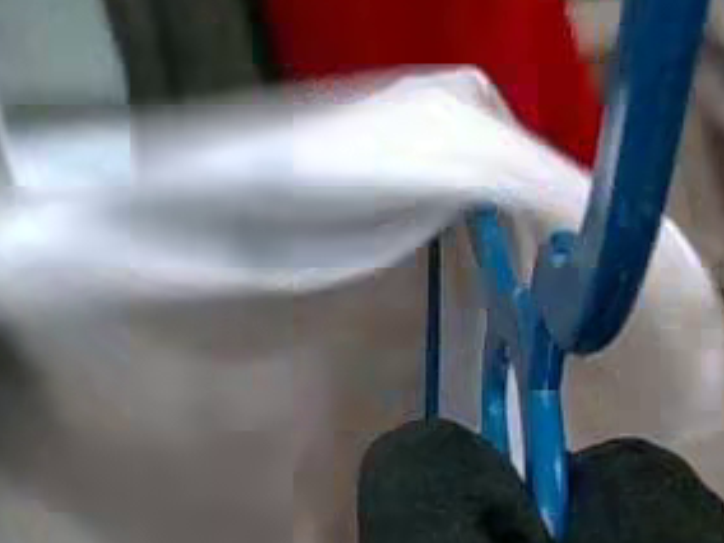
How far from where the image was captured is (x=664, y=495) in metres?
0.074

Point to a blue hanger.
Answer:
[646, 87]

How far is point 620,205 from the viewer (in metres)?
0.067

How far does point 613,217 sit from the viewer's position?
2.65 inches

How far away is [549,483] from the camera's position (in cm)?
8.3

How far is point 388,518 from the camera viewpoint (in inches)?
2.96

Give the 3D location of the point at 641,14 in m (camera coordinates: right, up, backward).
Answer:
(0.017, 0.016, -0.064)

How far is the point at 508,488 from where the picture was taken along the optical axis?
7.7cm

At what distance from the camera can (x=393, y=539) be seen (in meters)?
0.072

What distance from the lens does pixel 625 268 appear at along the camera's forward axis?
0.226 feet
